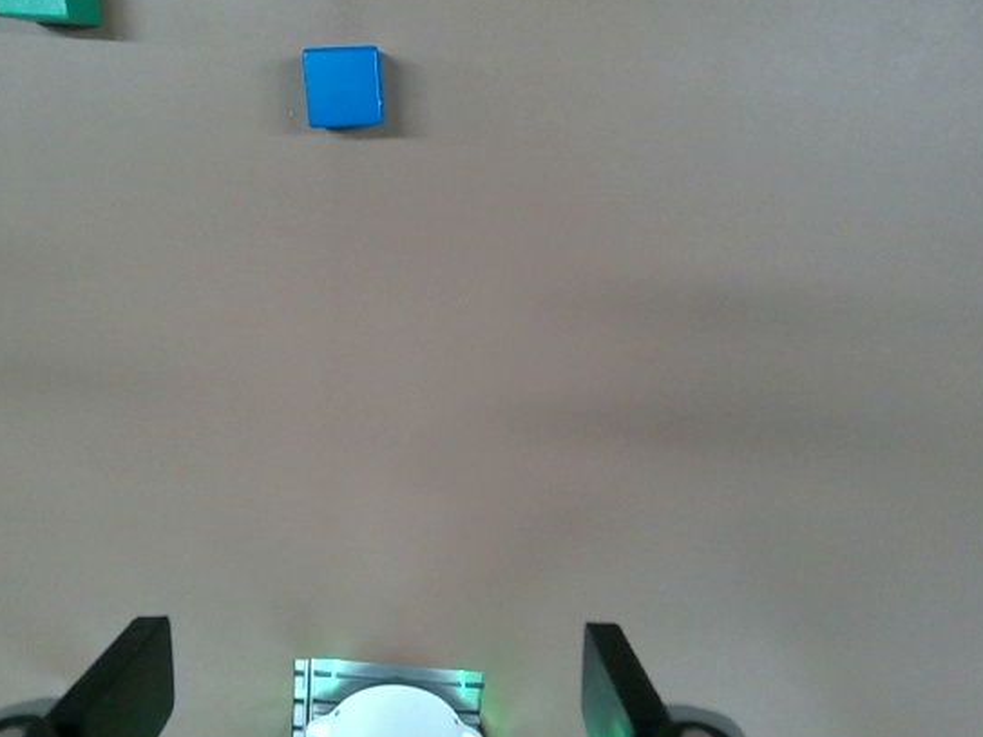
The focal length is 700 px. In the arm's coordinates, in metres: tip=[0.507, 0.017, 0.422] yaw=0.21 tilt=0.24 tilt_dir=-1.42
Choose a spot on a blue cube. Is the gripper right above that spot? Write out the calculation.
Blue cube: at (344, 76)
Where the gripper would land: (419, 270)
Offset right in the picture ≈ -0.047 m
Offset up in the picture ≈ 0.141 m
Picture right, in the arm's axes = (cos(yaw), sin(yaw)) = (cos(0.21), sin(0.21)) = (0.978, 0.208)
Picture up, in the arm's axes = (-sin(yaw), cos(yaw)) = (-0.208, 0.978)
Move = offset right × picture right + offset up × picture up = -0.047 × (0.978, 0.208) + 0.141 × (-0.208, 0.978) = (-0.075, 0.128) m
Target = tip + move = (0.507, 0.017) + (-0.075, 0.128) = (0.432, 0.145) m
Length of the move = √((-0.075)² + 0.128²) = 0.148 m
Lined up (within 0.02 m)? 0.148 ≥ 0.02, so no
